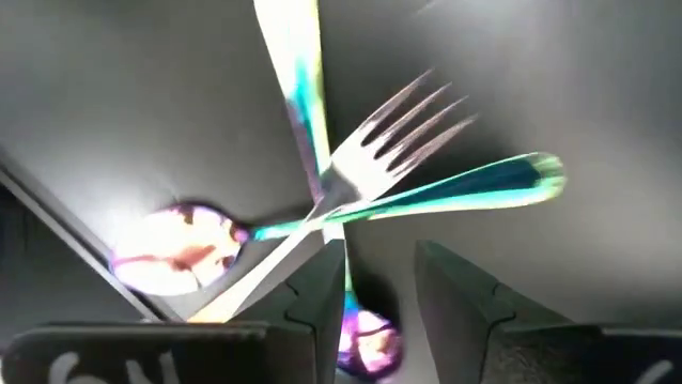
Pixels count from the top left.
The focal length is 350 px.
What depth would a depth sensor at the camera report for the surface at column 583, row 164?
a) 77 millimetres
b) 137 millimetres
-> b
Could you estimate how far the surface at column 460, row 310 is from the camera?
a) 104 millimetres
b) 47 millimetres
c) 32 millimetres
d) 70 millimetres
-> d
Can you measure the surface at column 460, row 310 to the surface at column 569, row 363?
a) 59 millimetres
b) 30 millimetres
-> b
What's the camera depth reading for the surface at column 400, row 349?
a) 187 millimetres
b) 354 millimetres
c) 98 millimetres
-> a
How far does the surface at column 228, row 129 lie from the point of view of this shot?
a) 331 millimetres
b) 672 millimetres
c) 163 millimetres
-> c
